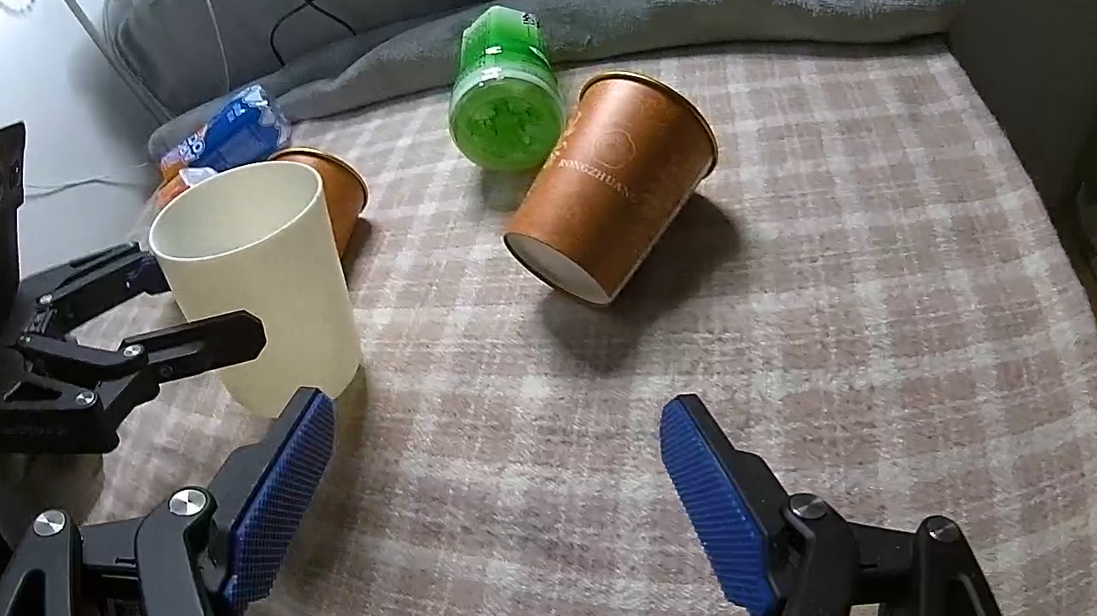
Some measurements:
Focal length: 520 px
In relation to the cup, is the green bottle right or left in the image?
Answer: Right
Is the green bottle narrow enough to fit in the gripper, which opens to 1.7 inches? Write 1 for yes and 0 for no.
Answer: 0
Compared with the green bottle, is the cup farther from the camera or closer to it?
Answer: Closer
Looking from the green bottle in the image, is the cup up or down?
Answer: Down
